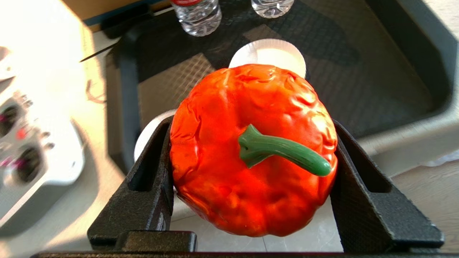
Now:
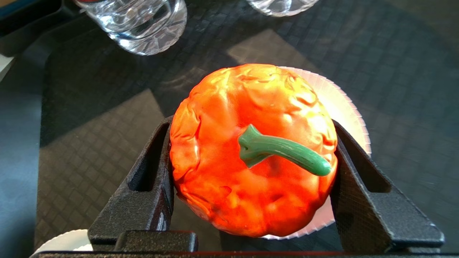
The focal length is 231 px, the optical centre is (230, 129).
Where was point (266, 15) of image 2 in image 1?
[263, 17]
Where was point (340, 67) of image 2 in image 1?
[297, 40]
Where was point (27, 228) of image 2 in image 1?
[137, 119]
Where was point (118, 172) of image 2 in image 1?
[186, 91]
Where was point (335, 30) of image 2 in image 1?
[296, 24]
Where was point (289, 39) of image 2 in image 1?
[274, 29]
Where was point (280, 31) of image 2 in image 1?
[269, 25]
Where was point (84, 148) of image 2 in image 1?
[165, 82]
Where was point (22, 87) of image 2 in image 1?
[127, 52]
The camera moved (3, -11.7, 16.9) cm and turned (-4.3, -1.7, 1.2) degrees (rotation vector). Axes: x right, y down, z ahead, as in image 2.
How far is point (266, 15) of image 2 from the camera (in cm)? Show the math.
In image 1: (263, 17)
Lens distortion: small
Without the rotation = (263, 17) rotated by (4.3, 1.7, -1.2) degrees = (269, -7)
Disparity in y = -7 − 15 = -22 px
Pixels from centre = -7 − 129 = -136 px
Depth = (focal length × move down − pixels from centre × move ahead) ÷ disparity = (231 × (-11.7) − (-136) × 16.9) ÷ (-22) = (-2702.7 − (-2298.4)) ÷ (-22) = -404.3 ÷ (-22) = 18.4 cm
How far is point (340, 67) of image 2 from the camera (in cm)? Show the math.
In image 1: (297, 40)
Lens distortion: small
Without the rotation = (297, 40) rotated by (4.3, 1.7, -1.2) degrees = (305, 17)
Disparity in y = 17 − 67 = -50 px
Pixels from centre = 17 − 129 = -112 px
Depth = (focal length × move down − pixels from centre × move ahead) ÷ disparity = (231 × (-11.7) − (-112) × 16.9) ÷ (-50) = (-2702.7 − (-1892.8)) ÷ (-50) = -809.9 ÷ (-50) = 16.2 cm
